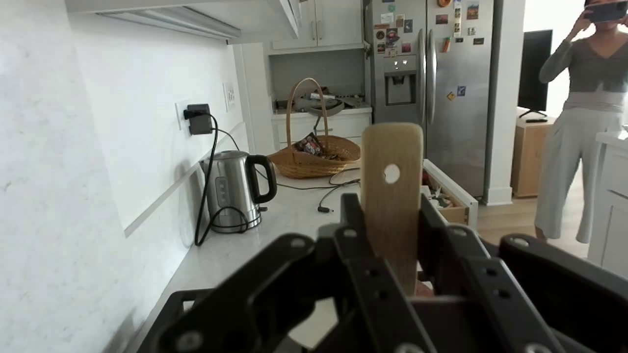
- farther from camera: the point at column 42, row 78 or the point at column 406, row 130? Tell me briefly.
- the point at column 42, row 78
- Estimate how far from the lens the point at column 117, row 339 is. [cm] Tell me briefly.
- Estimated at 53.1 centimeters.
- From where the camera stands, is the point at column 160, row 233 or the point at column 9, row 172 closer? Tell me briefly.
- The nearer one is the point at column 9, row 172.
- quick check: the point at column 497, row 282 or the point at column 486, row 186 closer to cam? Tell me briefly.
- The point at column 497, row 282 is closer to the camera.
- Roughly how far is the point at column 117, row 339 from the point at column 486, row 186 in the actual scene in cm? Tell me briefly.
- Close to 302.8 centimeters.
